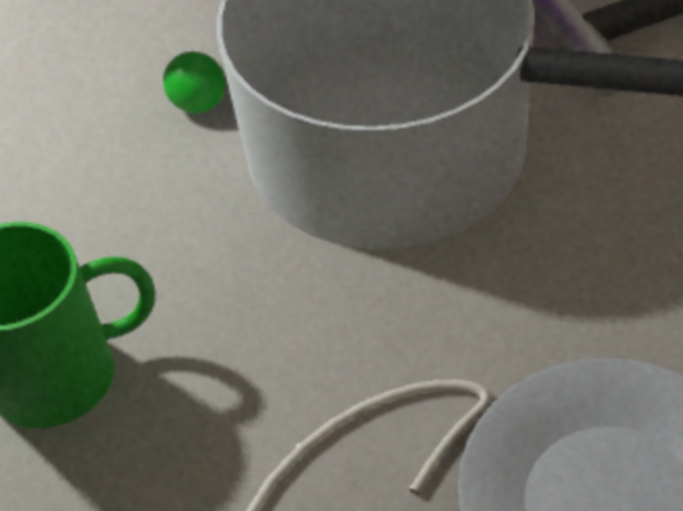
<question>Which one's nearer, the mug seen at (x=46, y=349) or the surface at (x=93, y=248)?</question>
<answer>The mug seen at (x=46, y=349)</answer>
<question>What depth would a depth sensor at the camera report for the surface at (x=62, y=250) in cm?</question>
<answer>86.0 cm</answer>
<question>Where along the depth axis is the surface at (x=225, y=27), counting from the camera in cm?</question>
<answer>94.9 cm</answer>
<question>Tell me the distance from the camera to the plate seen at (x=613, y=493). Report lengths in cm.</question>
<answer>82.2 cm</answer>
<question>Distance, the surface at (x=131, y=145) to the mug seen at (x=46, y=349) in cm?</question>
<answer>23.6 cm</answer>
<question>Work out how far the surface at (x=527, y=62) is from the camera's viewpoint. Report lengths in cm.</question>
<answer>89.6 cm</answer>
